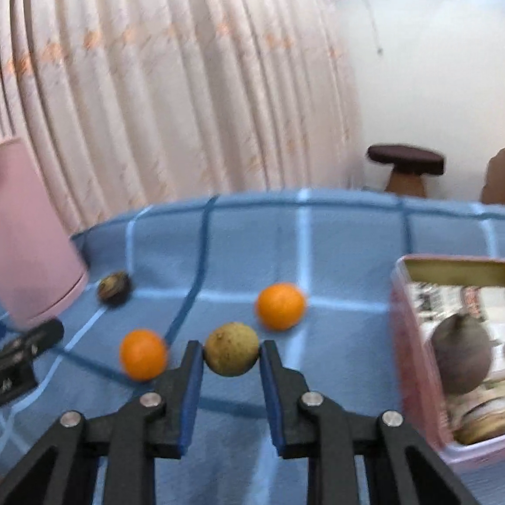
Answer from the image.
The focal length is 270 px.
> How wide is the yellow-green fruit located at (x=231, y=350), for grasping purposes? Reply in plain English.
About 2.5cm.
